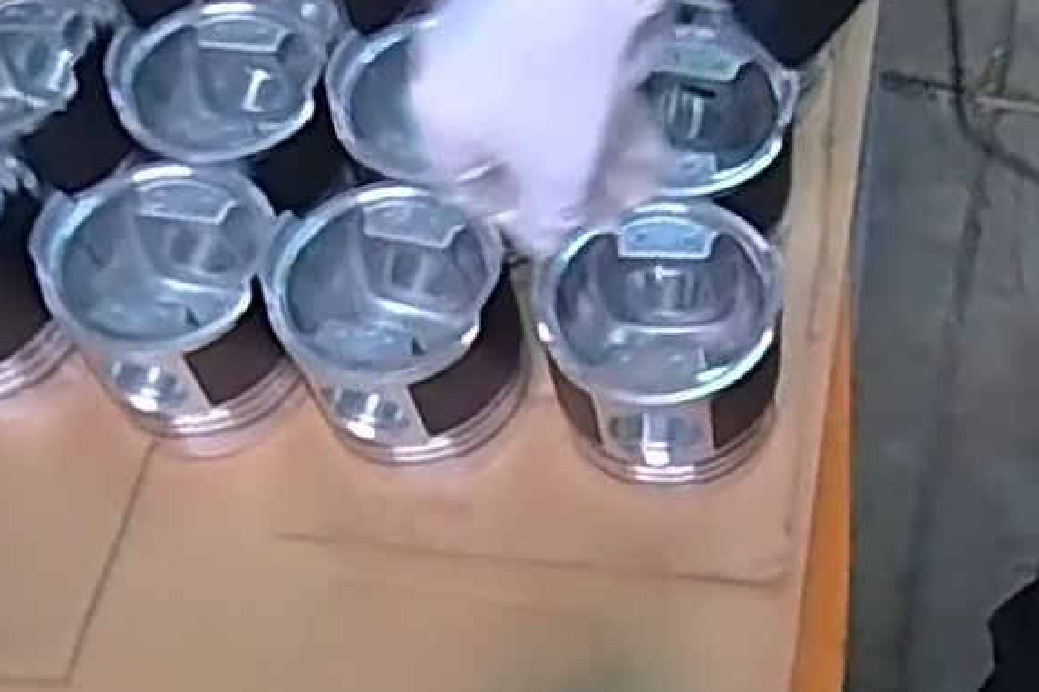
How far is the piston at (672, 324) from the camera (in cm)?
60.1
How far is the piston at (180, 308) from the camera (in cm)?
62.9
